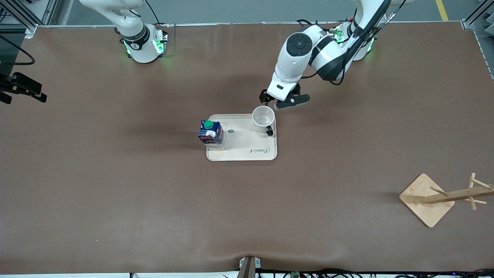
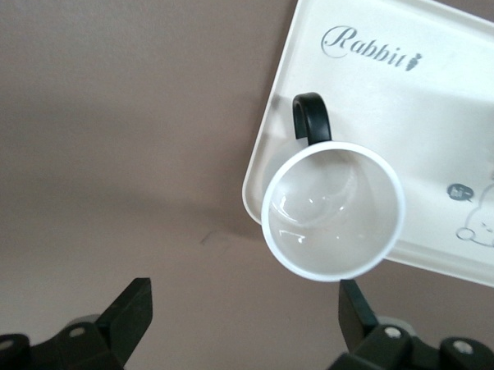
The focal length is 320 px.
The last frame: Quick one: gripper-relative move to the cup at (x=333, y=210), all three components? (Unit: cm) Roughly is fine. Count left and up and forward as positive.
[-7, 2, 13]
